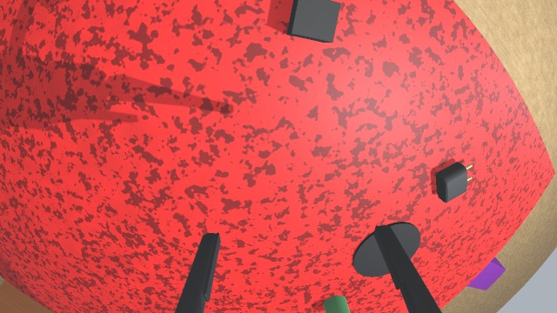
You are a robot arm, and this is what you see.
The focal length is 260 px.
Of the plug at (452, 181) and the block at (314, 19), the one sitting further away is the plug.
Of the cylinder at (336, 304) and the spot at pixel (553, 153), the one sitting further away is the spot at pixel (553, 153).
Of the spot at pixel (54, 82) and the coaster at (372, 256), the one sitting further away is the coaster at (372, 256).
